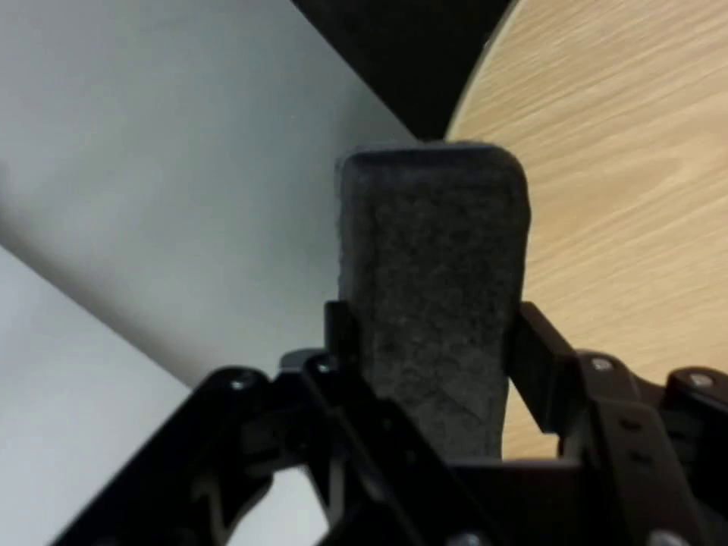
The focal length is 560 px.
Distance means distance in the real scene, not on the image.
How much distance lies between the spot at pixel column 95, row 226 and the spot at pixel column 34, row 305, point to point? Answer: 88mm
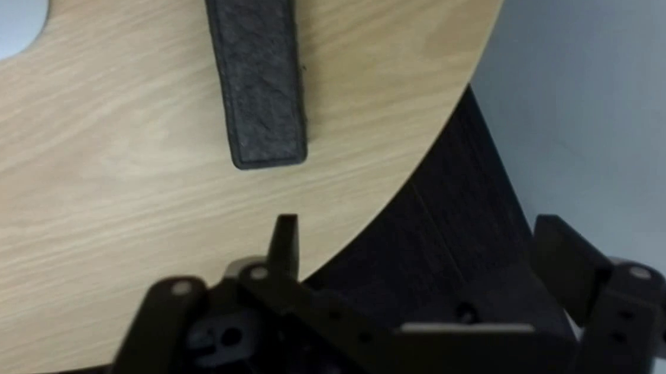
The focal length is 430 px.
How much distance lies between the spot at pixel column 98, row 171 and the spot at pixel column 120, row 253, point to point? Answer: 68mm
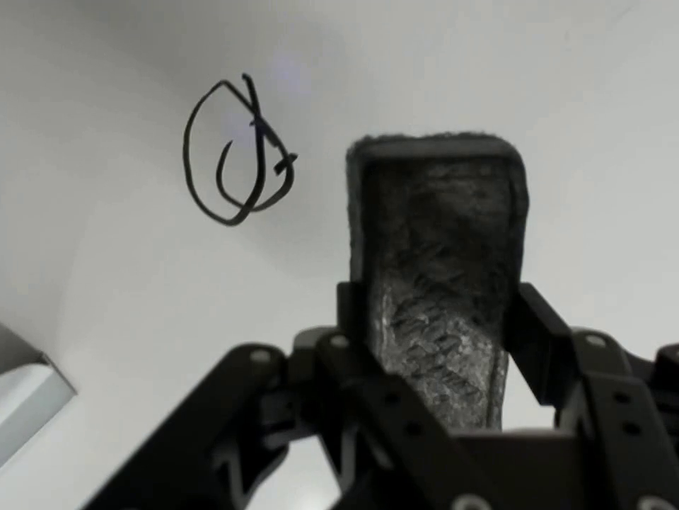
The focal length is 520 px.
How much distance lies between the spot at pixel column 105, row 432 and the spot at pixel column 668, row 318, point to point? Answer: 370mm
